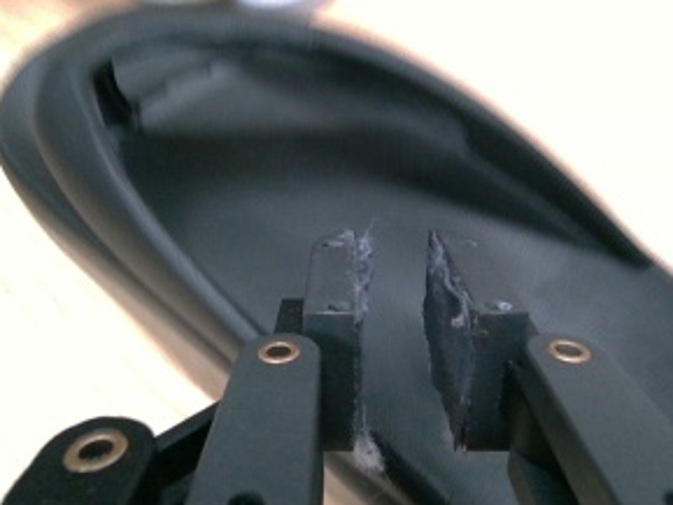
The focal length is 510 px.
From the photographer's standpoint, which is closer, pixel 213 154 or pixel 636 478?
pixel 636 478

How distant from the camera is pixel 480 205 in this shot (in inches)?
6.44

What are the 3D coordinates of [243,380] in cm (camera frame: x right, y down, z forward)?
(-1.2, 1.6, 6.6)

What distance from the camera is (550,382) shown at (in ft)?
0.21

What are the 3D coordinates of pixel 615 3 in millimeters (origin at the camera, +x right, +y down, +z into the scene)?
(116, -104, 205)

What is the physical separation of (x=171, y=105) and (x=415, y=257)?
0.11m

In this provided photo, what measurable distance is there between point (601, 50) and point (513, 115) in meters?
0.05

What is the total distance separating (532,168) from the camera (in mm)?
159

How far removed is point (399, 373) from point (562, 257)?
0.206ft

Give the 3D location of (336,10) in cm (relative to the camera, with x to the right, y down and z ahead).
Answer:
(0.0, -10.9, 22.6)

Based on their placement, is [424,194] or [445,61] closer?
[424,194]

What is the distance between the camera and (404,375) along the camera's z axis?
128 millimetres

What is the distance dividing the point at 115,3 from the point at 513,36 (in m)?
0.19

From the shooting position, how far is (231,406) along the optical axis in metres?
0.06

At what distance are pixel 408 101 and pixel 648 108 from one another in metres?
0.09

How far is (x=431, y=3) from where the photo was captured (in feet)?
0.72

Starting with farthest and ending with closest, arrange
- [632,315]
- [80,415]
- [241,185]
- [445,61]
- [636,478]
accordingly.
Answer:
[445,61], [241,185], [80,415], [632,315], [636,478]

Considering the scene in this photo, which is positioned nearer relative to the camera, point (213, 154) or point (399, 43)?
point (213, 154)

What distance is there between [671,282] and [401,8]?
0.16m

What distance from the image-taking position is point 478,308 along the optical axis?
7.5 centimetres

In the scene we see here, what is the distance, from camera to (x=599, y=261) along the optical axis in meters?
0.15

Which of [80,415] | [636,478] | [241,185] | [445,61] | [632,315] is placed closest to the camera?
[636,478]

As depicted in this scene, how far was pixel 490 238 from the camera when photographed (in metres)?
0.16
